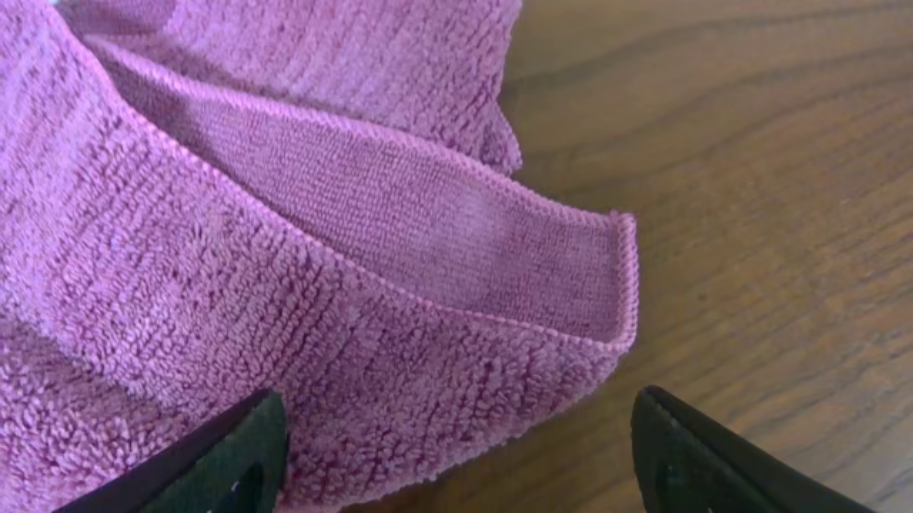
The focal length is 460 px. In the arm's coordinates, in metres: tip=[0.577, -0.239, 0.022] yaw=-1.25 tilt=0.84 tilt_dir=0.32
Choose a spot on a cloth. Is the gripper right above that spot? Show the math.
Cloth: pixel (258, 241)
Spot straight below the gripper: (451, 426)
Offset right in the picture ≈ -0.045 m
Offset up in the picture ≈ 0.039 m
Picture right, in the arm's axes = (cos(yaw), sin(yaw)) = (cos(-1.25), sin(-1.25)) = (0.315, -0.949)
Picture up, in the arm's axes = (-sin(yaw), cos(yaw)) = (0.949, 0.315)
Move = offset right * picture right + offset up * picture up = -0.045 * (0.315, -0.949) + 0.039 * (0.949, 0.315) = (0.023, 0.055) m
Target = tip + move = (0.577, -0.239) + (0.023, 0.055) = (0.600, -0.184) m
Distance to move = sqrt(0.023^2 + 0.055^2) = 0.060 m
Lined up (within 0.02 m)? 0.060 >= 0.02, so no
